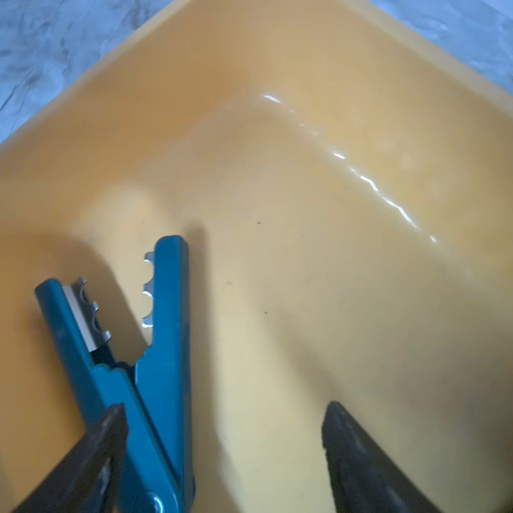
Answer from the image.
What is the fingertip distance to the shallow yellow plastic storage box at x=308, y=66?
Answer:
17.2 cm
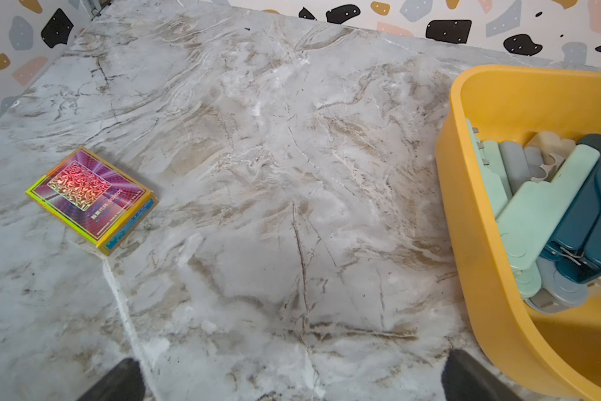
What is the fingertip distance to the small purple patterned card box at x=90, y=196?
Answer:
23.2 cm
